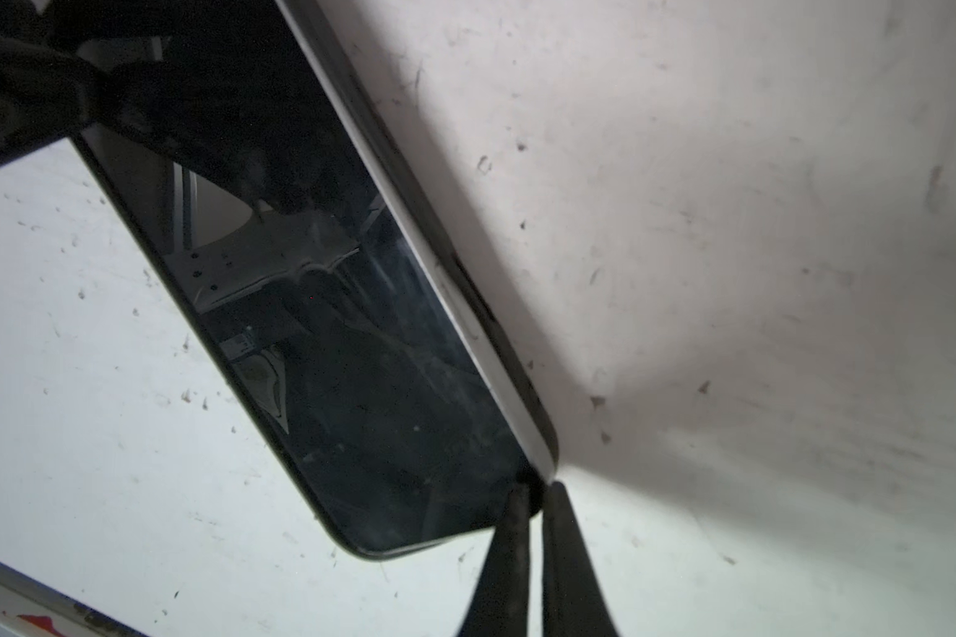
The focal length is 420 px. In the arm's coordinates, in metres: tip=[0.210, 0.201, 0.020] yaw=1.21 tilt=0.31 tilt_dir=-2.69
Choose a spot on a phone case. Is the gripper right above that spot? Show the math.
Phone case: pixel (491, 310)
Spot straight below the gripper: (540, 472)
Offset right in the picture ~ -0.013 m
Offset up in the picture ~ 0.037 m
Picture right, in the arm's axes = (cos(yaw), sin(yaw)) = (cos(1.21), sin(1.21)) = (0.353, 0.936)
Picture up, in the arm's axes = (-sin(yaw), cos(yaw)) = (-0.936, 0.353)
Move = offset right * picture right + offset up * picture up = -0.013 * (0.353, 0.936) + 0.037 * (-0.936, 0.353) = (-0.039, 0.001) m
New position = tip + move = (0.210, 0.201) + (-0.039, 0.001) = (0.171, 0.202) m
Distance to move = sqrt((-0.039)**2 + 0.001**2) = 0.039 m
Lined up (within 0.02 m)? 0.039 >= 0.02, so no
